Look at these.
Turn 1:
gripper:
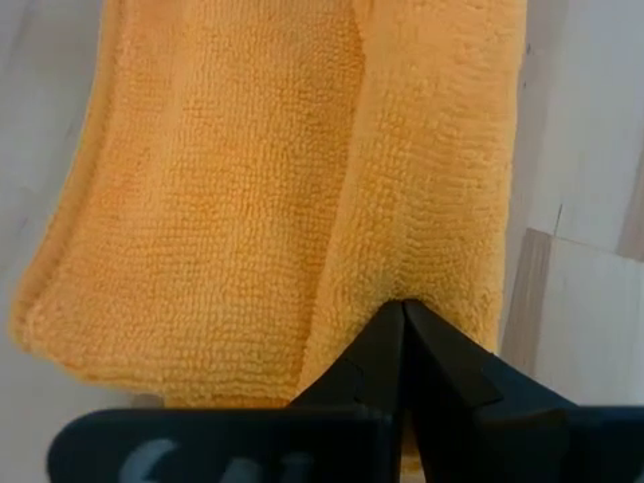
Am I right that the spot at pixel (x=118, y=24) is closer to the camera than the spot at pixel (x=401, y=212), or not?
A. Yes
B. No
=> B
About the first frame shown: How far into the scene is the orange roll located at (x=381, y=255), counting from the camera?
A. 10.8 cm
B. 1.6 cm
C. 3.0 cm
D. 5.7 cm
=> A
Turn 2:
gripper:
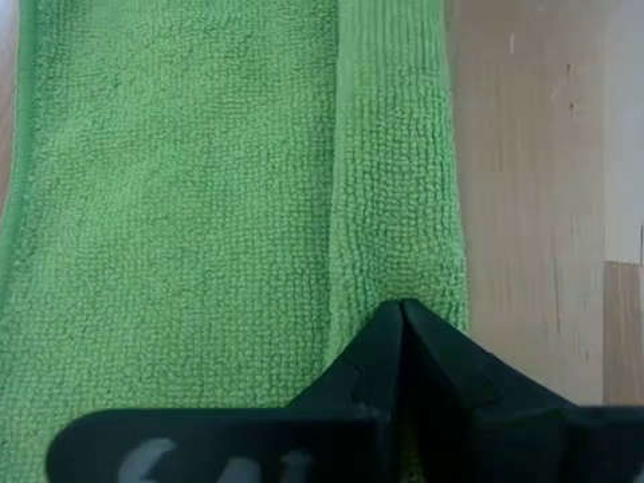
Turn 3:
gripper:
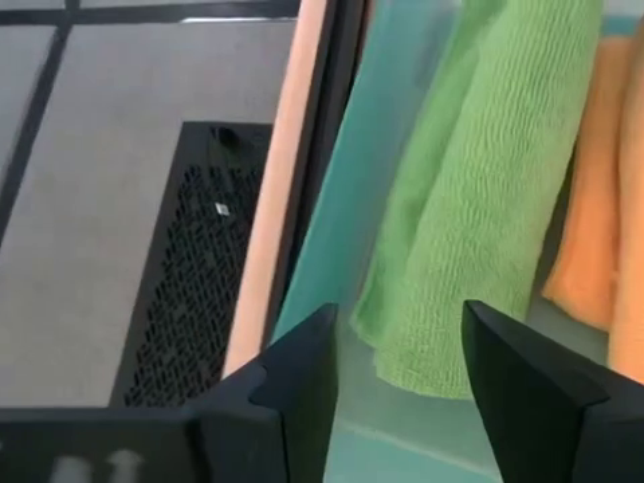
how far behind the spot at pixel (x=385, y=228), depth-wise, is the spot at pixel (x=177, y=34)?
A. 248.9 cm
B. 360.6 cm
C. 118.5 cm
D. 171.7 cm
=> C
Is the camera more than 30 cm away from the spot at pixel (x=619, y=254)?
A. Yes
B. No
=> B
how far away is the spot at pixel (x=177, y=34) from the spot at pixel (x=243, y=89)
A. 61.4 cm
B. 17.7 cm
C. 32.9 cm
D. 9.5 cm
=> C
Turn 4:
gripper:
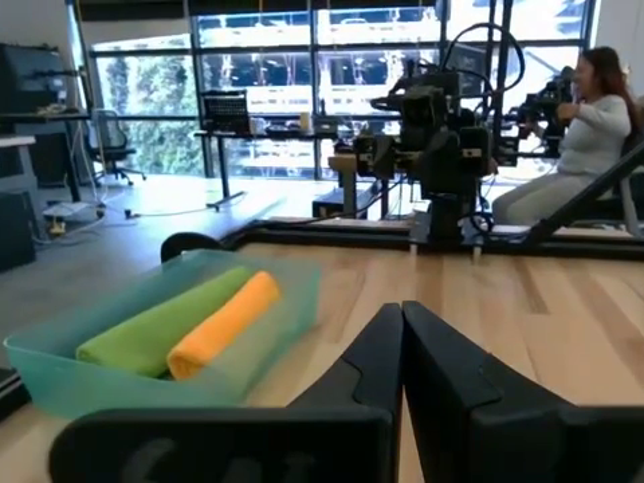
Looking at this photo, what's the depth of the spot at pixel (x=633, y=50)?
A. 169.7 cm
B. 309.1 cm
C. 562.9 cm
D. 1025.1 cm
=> B
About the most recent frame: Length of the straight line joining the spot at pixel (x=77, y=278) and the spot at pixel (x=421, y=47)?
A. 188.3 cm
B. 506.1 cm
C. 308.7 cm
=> C
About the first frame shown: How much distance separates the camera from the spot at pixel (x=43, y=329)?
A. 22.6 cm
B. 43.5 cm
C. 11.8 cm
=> C
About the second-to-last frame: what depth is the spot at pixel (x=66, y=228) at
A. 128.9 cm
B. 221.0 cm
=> A
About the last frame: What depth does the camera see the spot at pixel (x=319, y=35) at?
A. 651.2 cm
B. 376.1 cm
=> B
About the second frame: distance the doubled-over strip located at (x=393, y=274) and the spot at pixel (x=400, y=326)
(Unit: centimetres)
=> 1.3 cm
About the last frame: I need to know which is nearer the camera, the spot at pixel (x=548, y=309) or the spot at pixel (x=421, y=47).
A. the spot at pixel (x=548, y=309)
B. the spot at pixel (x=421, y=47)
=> A
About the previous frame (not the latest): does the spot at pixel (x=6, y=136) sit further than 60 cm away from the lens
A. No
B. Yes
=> B
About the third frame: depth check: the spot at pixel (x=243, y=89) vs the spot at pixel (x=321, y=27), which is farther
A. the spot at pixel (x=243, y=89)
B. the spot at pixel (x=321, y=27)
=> A
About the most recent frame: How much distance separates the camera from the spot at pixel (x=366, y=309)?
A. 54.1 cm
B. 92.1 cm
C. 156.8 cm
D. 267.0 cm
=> A
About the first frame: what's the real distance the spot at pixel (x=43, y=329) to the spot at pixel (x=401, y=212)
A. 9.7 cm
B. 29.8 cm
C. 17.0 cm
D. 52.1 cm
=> A
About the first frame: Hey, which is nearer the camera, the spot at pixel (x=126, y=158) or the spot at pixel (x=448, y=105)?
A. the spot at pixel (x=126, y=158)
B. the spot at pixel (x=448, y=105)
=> B
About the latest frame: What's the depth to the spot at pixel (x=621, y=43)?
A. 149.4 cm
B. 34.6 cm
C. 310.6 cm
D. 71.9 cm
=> C
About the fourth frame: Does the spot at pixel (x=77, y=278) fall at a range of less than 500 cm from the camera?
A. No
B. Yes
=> B
